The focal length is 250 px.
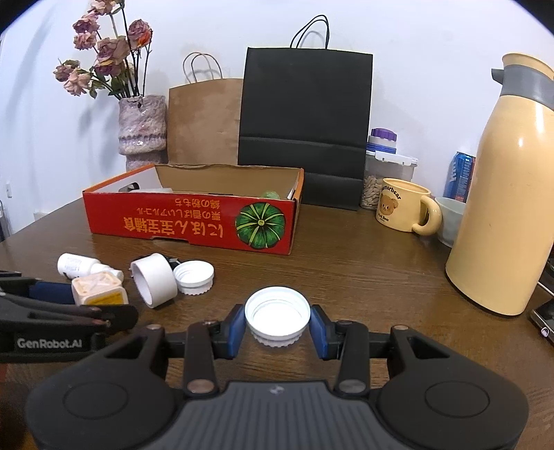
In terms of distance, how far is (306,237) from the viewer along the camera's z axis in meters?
0.369

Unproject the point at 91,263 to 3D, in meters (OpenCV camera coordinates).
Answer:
(-0.196, 0.014, 0.220)

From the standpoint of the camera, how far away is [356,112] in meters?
0.417

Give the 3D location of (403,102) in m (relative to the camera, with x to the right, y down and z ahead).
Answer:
(0.295, -0.345, 0.479)

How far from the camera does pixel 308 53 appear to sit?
1.269ft

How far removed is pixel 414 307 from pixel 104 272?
294 millimetres

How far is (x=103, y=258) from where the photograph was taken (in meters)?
0.280

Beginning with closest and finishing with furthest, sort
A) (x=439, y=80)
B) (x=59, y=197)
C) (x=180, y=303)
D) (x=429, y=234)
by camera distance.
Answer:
(x=180, y=303), (x=429, y=234), (x=439, y=80), (x=59, y=197)

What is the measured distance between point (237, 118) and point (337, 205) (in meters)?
0.291

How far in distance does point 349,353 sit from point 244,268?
0.220m

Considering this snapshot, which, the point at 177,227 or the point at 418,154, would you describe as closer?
the point at 177,227

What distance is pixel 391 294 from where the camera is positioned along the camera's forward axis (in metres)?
0.255

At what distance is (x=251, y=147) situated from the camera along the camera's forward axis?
487 mm

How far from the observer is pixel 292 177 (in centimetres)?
48.7

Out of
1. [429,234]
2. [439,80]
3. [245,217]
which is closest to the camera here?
[245,217]

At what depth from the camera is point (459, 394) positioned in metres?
0.044

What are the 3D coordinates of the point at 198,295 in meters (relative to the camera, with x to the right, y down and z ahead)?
(-0.075, 0.043, 0.236)

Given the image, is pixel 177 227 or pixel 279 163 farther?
pixel 279 163

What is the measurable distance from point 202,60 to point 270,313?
0.662 meters

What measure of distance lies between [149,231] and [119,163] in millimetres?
545

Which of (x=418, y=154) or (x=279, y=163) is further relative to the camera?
(x=418, y=154)

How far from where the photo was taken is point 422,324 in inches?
8.33

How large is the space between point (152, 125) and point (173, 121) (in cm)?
5.7
